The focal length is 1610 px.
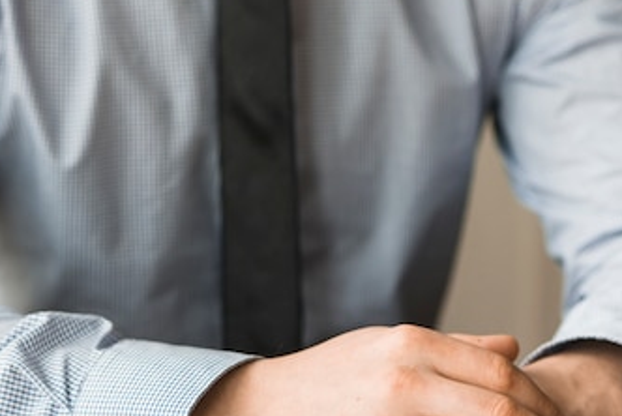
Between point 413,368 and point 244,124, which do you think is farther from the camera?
point 244,124

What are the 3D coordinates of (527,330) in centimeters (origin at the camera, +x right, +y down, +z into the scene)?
(34, 19, 256)

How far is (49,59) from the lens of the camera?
1.41 metres

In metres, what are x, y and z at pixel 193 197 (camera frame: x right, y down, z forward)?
(-0.11, -0.01, 1.48)

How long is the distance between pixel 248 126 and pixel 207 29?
0.11 m

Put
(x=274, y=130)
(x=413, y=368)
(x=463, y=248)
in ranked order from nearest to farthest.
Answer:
(x=413, y=368) < (x=274, y=130) < (x=463, y=248)

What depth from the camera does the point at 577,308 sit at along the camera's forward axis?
1272 mm

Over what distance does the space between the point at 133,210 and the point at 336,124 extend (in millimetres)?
210

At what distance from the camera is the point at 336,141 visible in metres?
1.52

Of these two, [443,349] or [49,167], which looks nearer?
[443,349]

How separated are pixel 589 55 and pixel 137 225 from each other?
1.47 feet

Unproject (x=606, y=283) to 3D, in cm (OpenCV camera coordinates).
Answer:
(24, 6, 133)

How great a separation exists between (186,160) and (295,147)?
100 mm

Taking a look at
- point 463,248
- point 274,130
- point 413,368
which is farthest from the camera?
point 463,248

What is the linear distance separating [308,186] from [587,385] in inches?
18.1

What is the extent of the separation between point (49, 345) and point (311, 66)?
50cm

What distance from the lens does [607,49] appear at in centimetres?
149

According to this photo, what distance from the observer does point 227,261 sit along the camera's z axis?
1446mm

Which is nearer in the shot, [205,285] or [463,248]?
[205,285]

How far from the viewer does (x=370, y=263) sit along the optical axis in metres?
1.56

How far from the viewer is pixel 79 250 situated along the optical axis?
1.45 meters

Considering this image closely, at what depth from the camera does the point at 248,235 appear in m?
1.43

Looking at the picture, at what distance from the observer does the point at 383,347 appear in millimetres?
1031
